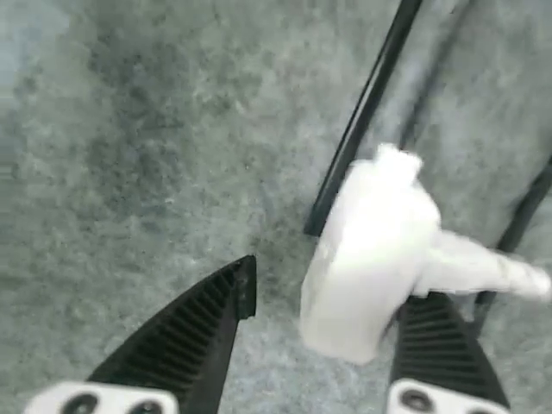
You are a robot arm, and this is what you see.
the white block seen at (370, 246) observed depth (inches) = 4
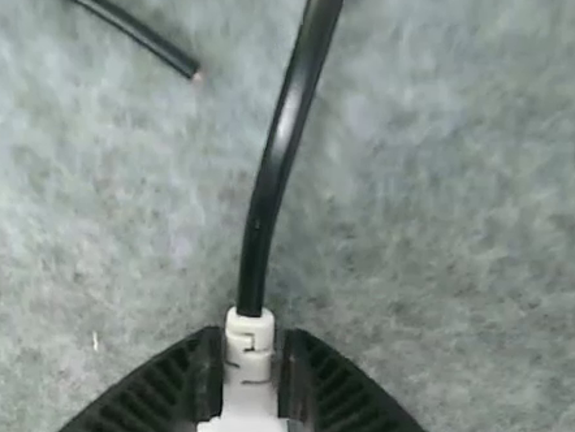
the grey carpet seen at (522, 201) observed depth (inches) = 5
